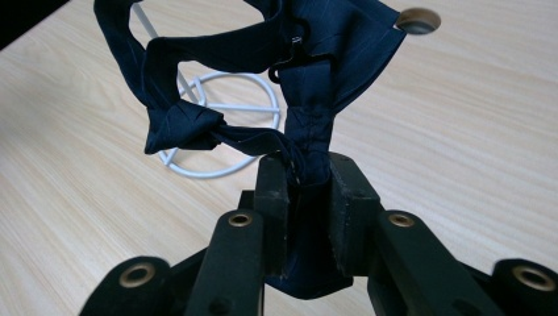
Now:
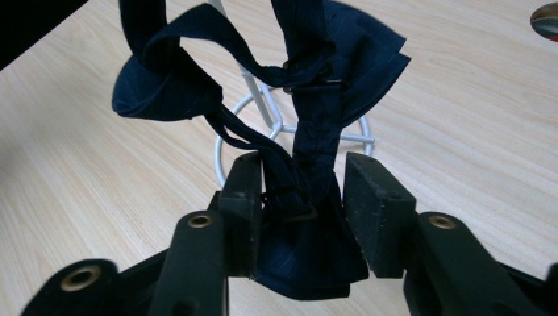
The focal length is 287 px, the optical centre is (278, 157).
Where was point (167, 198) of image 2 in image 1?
[115, 172]
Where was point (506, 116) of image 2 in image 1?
[376, 85]
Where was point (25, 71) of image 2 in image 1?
out of view
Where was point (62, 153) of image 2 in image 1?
[18, 148]
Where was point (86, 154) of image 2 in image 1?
[41, 147]
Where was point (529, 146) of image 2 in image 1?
[390, 104]
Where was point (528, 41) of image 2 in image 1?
hidden
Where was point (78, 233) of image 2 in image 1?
[33, 211]
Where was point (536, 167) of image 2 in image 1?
[394, 118]
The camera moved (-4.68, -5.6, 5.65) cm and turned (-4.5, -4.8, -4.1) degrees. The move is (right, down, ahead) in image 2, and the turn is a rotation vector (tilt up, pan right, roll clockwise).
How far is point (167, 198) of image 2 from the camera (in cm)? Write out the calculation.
In image 1: (115, 172)
Lens distortion: small
With the camera's turn undone = (115, 172) rotated by (4.5, 4.8, 4.1) degrees = (146, 139)
Shift in y = 139 - 198 = -59 px
Pixels from centre = 139 - 157 = -18 px
Depth = (focal length × move down - pixels from centre × move ahead) / shift = (287 × (-5.6) - (-18) × 5.65) / (-59) = (-1607.2 - (-101.7)) / (-59) = -1505.5 / (-59) = 25.5 cm
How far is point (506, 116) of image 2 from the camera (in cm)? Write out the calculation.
In image 1: (376, 85)
Lens distortion: small
With the camera's turn undone = (376, 85) rotated by (4.5, 4.8, 4.1) degrees = (412, 66)
Shift in x = 412 - 506 = -94 px
Pixels from centre = 412 - 278 = 134 px
Depth = (focal length × move right - pixels from centre × move ahead) / shift = (287 × (-4.68) - 134 × 5.65) / (-94) = (-1343.16 - 757.1) / (-94) = -2100.26 / (-94) = 22.3 cm
